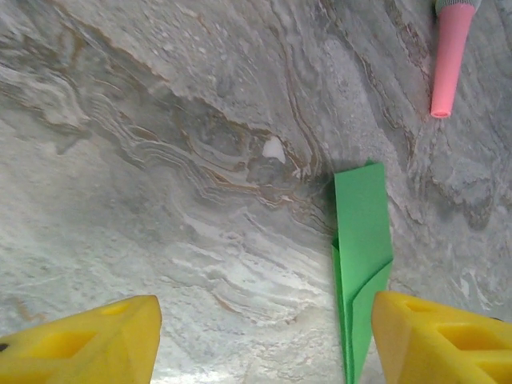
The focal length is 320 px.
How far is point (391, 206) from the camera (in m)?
0.322
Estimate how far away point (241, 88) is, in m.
0.217
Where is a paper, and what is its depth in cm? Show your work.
Pixel: (364, 240)
Endpoints: (358, 167), (367, 352)
Span in the image = √((367 - 358)² + (352 - 167)²) = 185 px
Actual span ≈ 16.8 cm
Depth = focal length × actual span / span in the image = 320 × 16.8 / 185 = 29.1 cm
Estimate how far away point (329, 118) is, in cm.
27.0
